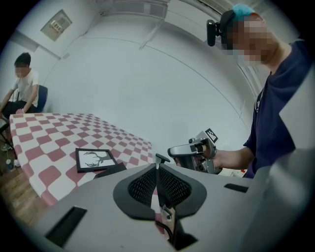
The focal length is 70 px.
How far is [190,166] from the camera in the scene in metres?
0.217

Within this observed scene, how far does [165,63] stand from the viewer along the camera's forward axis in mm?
912

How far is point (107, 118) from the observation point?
925 millimetres

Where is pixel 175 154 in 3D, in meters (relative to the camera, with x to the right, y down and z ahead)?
(0.048, 0.075, 0.190)

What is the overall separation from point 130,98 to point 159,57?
2.564 feet

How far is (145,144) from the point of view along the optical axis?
34.64 inches

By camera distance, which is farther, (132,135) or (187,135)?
(187,135)

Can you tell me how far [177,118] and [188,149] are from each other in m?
0.884

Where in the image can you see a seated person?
(22, 83)

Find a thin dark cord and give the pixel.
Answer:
(168,228)

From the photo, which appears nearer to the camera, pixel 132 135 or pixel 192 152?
pixel 192 152

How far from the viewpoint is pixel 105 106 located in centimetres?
90.1

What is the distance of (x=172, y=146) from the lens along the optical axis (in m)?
1.084

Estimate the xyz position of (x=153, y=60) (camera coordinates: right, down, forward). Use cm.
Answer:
(-5.7, -97.4, 88.9)

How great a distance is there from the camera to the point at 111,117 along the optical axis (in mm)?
931

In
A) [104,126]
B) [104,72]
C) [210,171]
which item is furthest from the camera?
[104,72]

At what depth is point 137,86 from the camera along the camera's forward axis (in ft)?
3.018

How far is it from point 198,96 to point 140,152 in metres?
1.124

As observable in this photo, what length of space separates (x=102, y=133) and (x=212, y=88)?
167.7 centimetres
